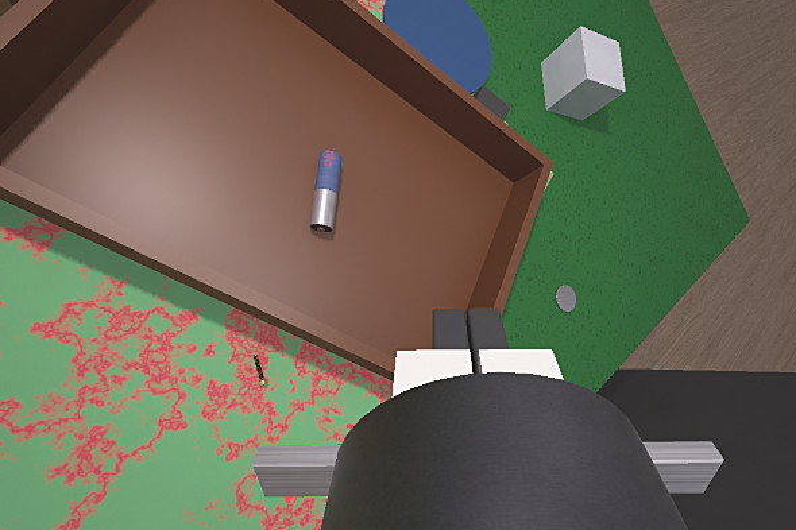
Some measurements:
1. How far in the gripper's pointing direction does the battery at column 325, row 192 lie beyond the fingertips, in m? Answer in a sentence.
The battery at column 325, row 192 lies ahead of the gripper tips, along the gripper axis, by 0.116 meters.
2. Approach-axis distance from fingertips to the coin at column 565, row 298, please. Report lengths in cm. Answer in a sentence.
For the fingertips to be even with the coin at column 565, row 298, the arm must advance 16.4 centimeters.
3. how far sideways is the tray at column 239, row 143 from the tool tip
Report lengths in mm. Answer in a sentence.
The off-center distance of the tray at column 239, row 143 from the gripper centerline is 129 millimeters left.
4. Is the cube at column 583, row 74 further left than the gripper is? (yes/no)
no
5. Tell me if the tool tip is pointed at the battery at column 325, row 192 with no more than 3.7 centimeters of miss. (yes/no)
no
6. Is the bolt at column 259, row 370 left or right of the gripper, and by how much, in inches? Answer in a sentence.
To be in line with the bolt at column 259, row 370, the fingertips should slide 4.4 inches left.
